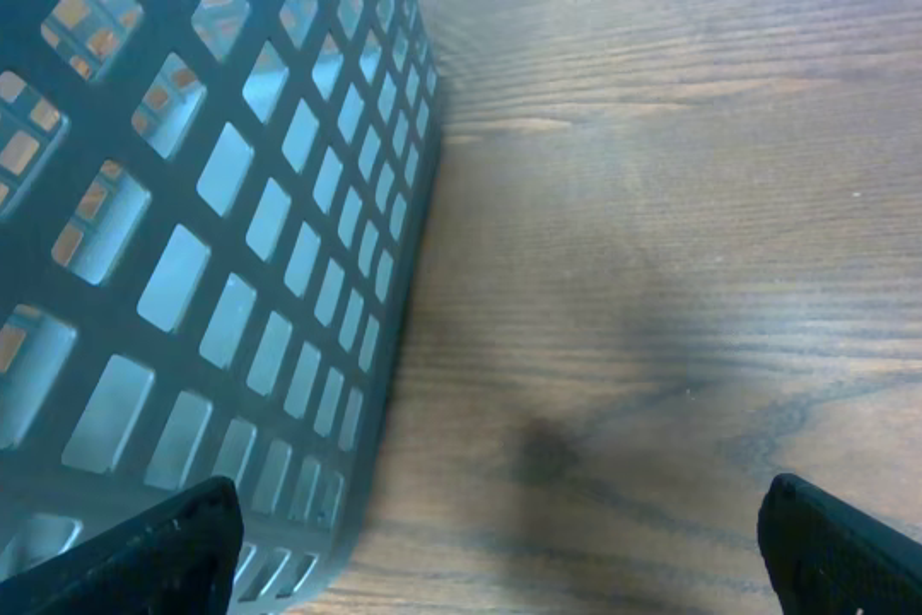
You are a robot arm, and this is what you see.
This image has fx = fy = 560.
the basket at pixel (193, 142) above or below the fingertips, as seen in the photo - Above
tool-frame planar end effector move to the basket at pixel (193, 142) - Left 7.5 centimeters / up 4.9 centimeters
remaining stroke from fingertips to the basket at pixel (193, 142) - 7.0 centimeters
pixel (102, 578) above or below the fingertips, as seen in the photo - Below
